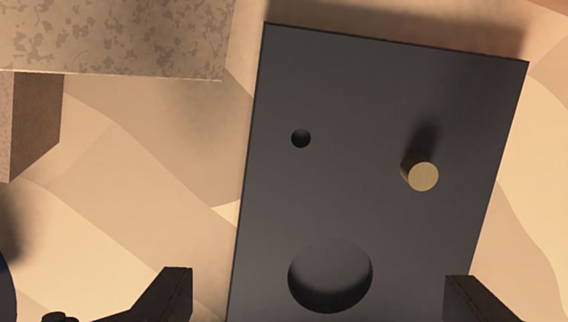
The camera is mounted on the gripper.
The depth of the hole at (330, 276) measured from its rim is 0.006m.
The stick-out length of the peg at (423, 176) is 0.009m.
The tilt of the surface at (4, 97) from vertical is 90°.
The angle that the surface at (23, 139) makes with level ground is 90°.
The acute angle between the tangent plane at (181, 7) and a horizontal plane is 40°.
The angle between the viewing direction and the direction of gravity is 19°.
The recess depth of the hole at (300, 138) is 0.003m.
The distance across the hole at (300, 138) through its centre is 0.006m.
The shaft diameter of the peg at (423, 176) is 0.009m.
